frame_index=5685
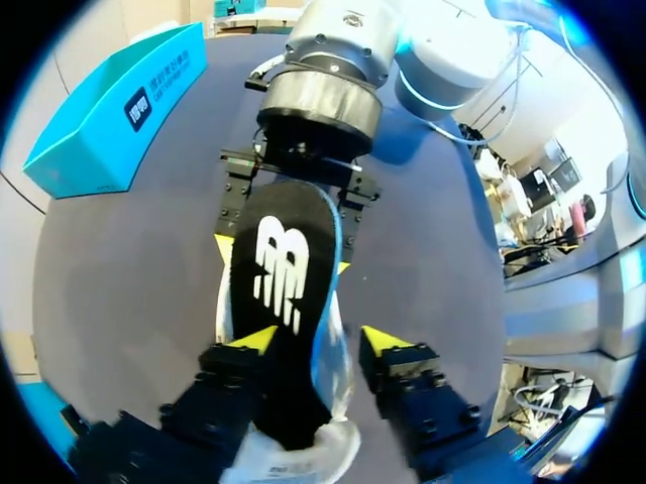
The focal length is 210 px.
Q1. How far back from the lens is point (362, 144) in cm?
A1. 9.9

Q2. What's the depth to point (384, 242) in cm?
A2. 25.9

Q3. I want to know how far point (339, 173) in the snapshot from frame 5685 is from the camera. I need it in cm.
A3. 15.6

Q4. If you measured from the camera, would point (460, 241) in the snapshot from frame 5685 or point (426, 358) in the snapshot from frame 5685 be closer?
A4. point (426, 358) in the snapshot from frame 5685

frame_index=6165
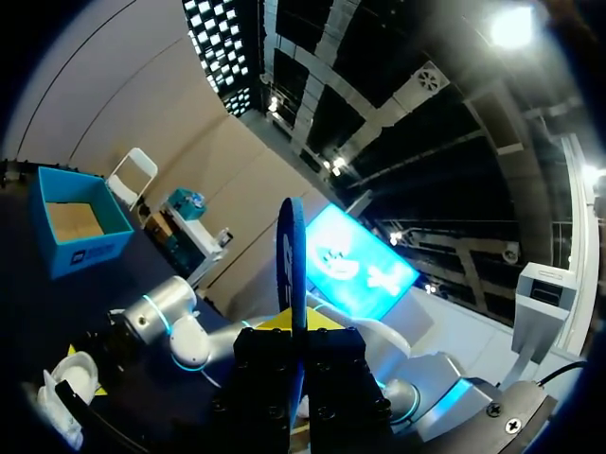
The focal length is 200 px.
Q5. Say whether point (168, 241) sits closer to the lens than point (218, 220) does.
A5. Yes

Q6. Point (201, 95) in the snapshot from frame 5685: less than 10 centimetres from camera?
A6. No

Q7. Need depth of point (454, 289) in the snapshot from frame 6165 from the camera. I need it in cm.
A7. 604.0

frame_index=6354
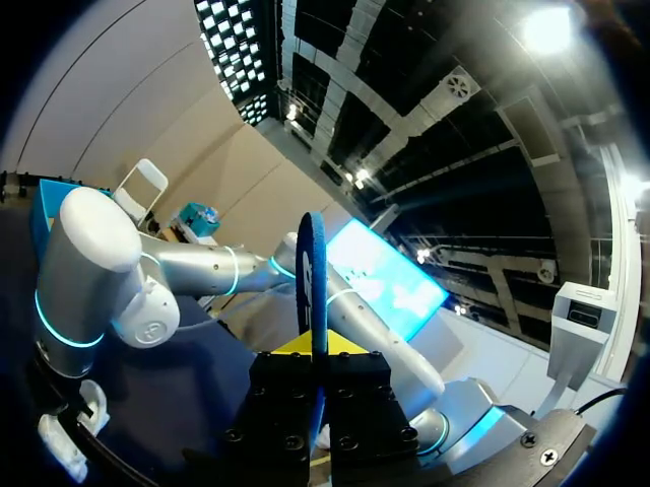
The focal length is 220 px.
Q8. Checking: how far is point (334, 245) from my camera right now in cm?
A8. 183.3

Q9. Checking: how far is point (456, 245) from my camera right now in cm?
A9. 605.3

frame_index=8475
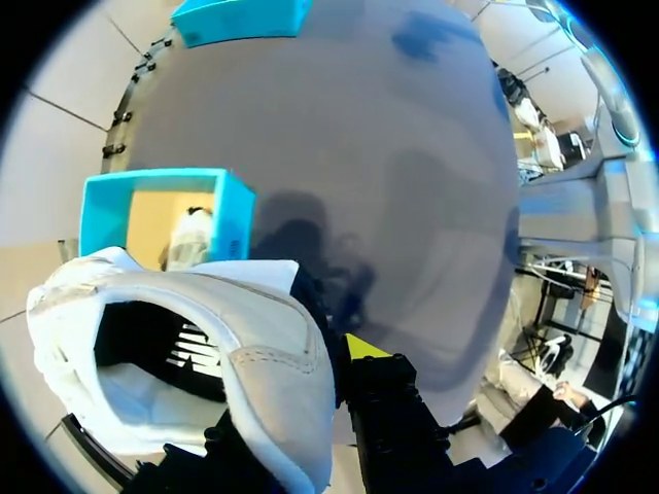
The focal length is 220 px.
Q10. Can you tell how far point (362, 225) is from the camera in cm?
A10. 36.9

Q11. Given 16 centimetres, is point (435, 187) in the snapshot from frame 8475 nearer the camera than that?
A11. No

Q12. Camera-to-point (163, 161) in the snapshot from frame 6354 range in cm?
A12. 180.0

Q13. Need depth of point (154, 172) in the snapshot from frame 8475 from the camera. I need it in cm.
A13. 19.3

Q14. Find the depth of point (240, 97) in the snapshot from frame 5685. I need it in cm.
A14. 29.2

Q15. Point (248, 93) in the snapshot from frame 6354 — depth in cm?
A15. 570.8

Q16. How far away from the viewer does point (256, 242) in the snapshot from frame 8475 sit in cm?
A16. 35.2

